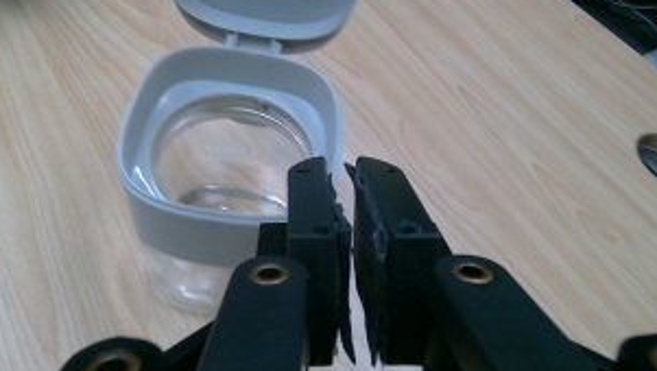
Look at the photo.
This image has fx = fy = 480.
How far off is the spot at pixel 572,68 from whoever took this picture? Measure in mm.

384

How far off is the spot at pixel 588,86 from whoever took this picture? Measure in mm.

375

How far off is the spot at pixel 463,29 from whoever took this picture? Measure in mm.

384

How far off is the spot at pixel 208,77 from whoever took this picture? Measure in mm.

179

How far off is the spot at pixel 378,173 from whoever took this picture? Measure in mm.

100

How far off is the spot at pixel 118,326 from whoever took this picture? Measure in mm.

218

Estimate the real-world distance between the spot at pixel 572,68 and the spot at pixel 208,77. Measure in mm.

320

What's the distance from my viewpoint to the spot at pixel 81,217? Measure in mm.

241

